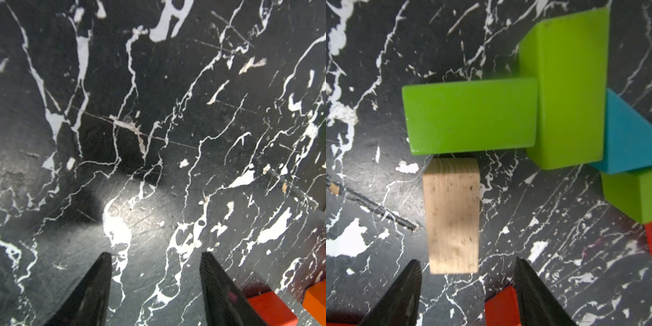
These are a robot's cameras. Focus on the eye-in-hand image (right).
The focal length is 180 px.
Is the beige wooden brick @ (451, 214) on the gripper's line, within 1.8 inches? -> Yes.
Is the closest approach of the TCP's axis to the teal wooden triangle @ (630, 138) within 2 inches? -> No.
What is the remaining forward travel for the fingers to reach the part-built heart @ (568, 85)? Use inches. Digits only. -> 1
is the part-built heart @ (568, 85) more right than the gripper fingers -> Yes.
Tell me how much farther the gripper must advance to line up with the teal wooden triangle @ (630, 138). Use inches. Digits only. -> 1
